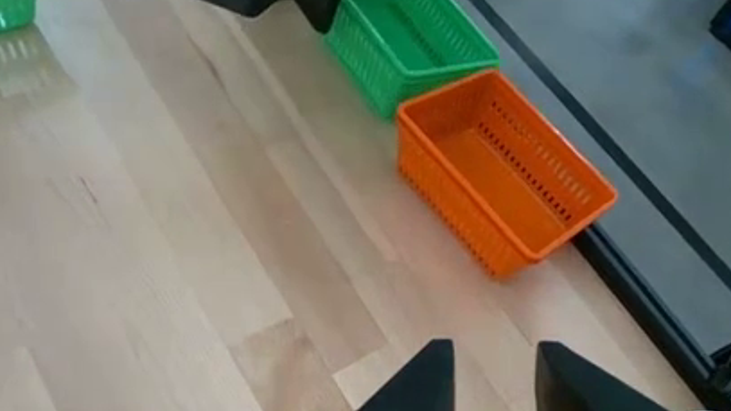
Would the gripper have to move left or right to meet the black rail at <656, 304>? Right
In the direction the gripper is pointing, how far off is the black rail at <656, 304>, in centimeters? 34.3 centimeters
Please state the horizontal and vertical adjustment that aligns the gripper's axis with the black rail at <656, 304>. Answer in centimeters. 16.6 centimeters right; 14.1 centimeters down
